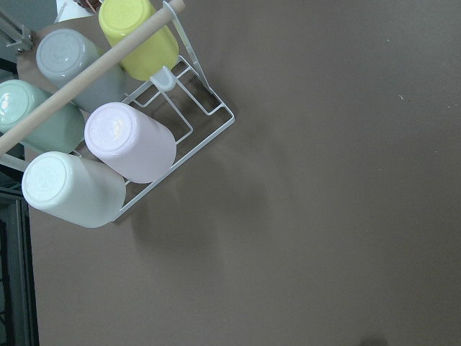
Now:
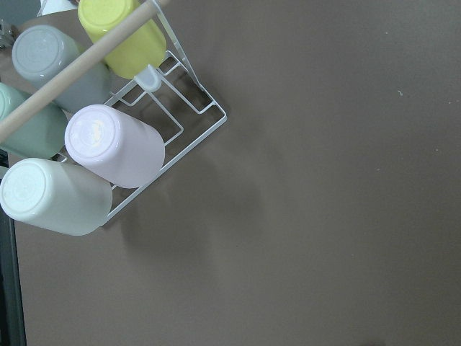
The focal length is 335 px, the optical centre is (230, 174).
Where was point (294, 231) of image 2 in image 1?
[298, 228]
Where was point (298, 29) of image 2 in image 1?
[304, 36]
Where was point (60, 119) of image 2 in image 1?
[77, 118]
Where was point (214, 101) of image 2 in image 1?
[222, 104]
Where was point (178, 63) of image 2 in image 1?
[189, 67]
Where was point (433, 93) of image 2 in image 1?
[433, 98]
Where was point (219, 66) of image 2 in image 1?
[227, 70]
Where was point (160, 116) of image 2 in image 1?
[171, 117]
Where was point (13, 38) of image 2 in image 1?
[32, 42]
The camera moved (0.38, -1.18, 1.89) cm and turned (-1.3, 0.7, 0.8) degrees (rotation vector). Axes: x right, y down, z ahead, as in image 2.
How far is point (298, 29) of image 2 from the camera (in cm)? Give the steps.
Match in image 1: (304, 36)
Lens distortion: small
Corrected for the turn = (304, 36) rotated by (1.3, -0.7, -0.8) degrees = (298, 26)
Disparity in y = 26 - 29 = -3 px, too small to triangulate
Depth by eye: about 46.4 cm
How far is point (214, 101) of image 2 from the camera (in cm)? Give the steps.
Match in image 1: (222, 104)
Lens distortion: small
Corrected for the turn = (222, 104) rotated by (1.3, -0.7, -0.8) degrees = (217, 96)
Disparity in y = 96 - 101 = -5 px, too small to triangulate
Depth by eye: about 44.8 cm
